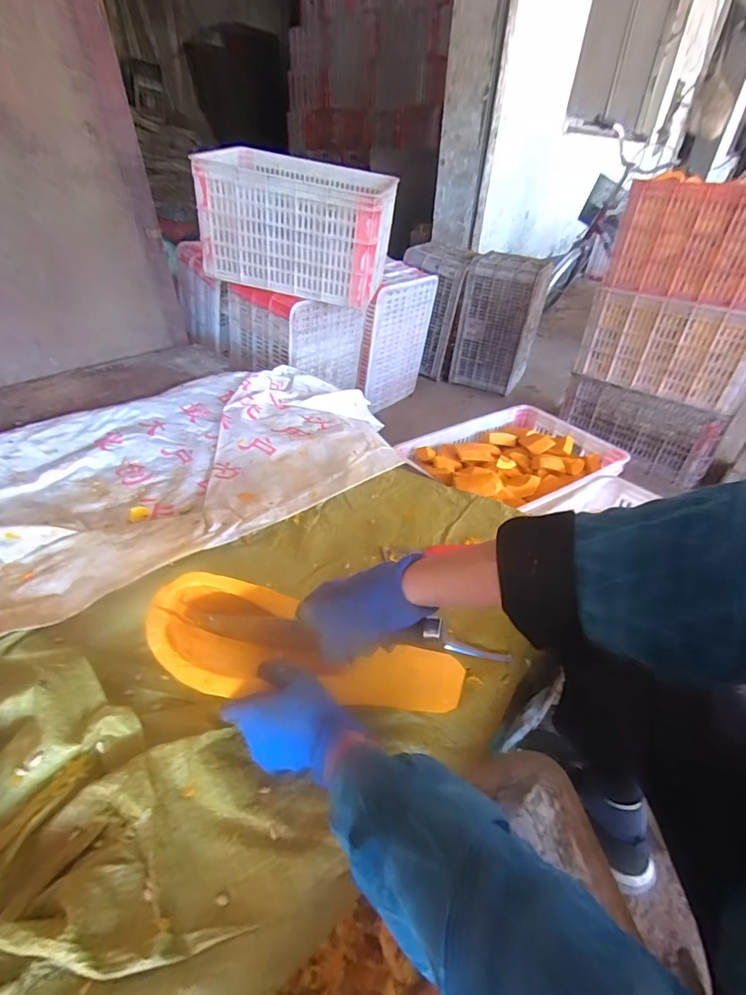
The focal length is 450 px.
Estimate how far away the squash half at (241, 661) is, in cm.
52.1
